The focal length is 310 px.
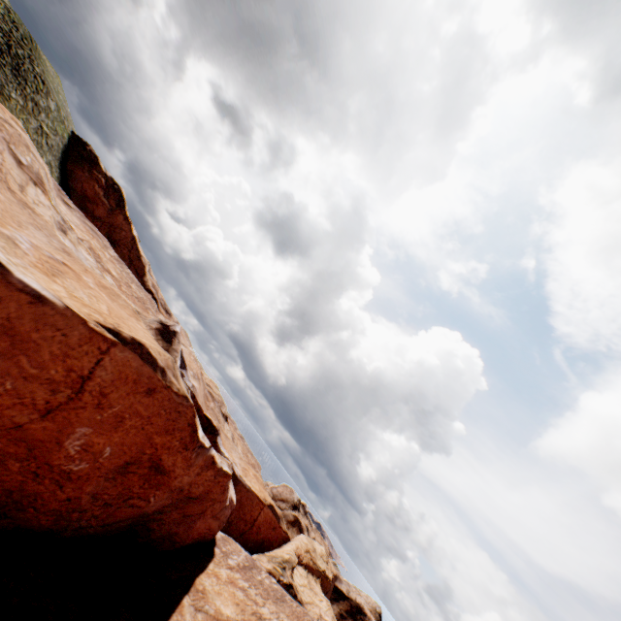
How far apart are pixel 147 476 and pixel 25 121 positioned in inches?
1744

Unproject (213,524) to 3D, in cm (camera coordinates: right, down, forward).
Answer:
(-683, 1514, 2197)

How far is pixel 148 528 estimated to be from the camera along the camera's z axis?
731 inches

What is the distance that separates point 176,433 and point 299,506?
48358 mm

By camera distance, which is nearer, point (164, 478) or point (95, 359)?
point (95, 359)

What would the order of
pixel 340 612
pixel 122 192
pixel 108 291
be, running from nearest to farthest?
1. pixel 108 291
2. pixel 340 612
3. pixel 122 192

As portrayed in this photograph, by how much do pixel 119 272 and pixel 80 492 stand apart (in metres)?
27.5

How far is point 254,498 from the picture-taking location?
33.5 metres

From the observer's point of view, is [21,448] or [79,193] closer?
[21,448]

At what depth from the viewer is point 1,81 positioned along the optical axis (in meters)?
33.4

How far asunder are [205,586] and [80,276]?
63.8 feet

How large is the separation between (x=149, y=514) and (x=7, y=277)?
15.8 meters

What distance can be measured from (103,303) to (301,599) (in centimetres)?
3325

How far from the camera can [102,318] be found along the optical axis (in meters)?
10.4

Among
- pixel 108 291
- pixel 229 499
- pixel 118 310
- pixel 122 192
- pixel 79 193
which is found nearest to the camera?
pixel 118 310

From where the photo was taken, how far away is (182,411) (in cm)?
1336

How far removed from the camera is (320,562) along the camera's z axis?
37.0m

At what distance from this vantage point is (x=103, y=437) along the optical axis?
36.8 feet

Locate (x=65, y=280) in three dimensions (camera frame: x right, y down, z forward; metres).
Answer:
(-8.51, -1.03, 10.79)

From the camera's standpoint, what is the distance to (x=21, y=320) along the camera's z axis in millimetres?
8125

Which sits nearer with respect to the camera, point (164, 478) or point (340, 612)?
point (164, 478)

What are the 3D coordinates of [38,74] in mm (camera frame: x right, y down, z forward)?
(-34241, -29724, 39062)

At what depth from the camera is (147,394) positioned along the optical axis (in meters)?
11.7
